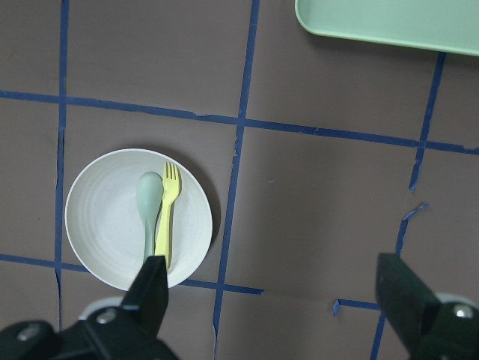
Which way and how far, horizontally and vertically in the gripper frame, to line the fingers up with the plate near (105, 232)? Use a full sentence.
The sideways and vertical offset from the gripper's axis to the plate near (105, 232) is 21.6 cm to the left and 10.5 cm down.
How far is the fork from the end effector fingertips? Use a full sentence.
The gap between the jaw tips and the fork is about 33.0 cm.
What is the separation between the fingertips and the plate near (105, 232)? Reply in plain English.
Straight-line range from the fingertips to the plate near (105, 232): 39.7 cm.
